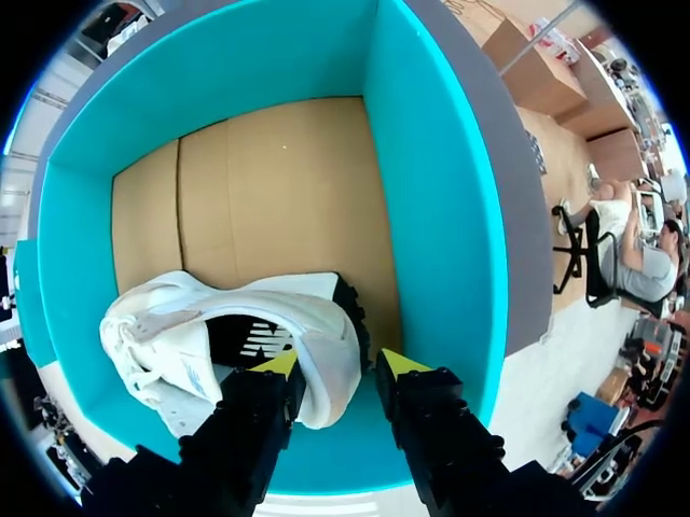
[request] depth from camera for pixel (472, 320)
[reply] 0.086 m
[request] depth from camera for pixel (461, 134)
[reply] 0.068 m
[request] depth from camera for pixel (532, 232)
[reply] 0.213 m
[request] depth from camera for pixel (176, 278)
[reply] 0.176 m
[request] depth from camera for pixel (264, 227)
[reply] 0.195 m
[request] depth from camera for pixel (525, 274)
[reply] 0.216 m
